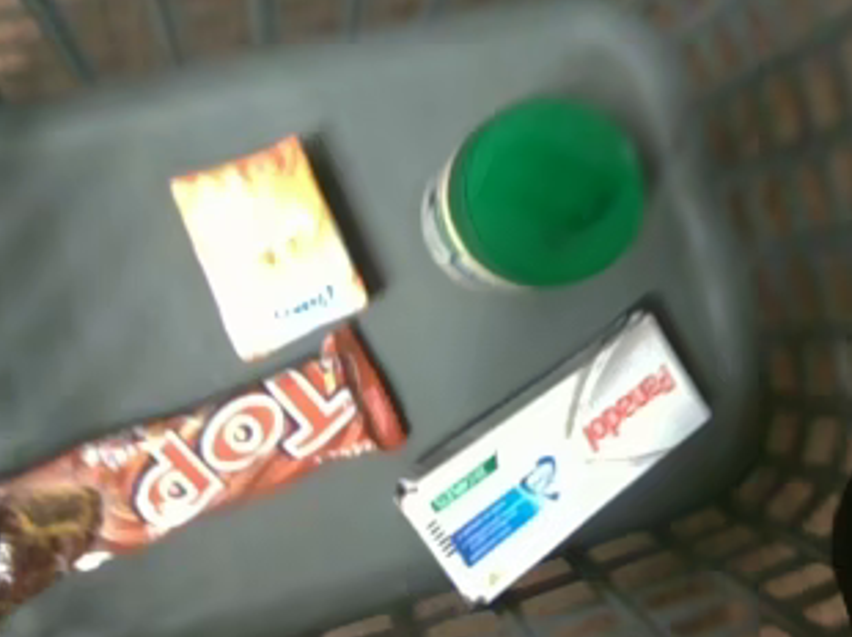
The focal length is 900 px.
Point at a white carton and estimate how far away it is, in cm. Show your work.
Pixel: (520, 479)
Opposite edges: (514, 395), (595, 509)
Size in the image = sqrt((595 - 514)**2 + (509 - 395)**2) = 140 px
Physical size ~ 5.3 cm
Distance = focal length * physical size / size in the image = 900 * 5.3 / 140 = 34.1 cm
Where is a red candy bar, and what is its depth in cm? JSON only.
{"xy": [92, 503], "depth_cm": 33.0}
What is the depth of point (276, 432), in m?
0.337
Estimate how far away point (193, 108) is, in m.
0.377
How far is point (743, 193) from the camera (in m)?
0.376
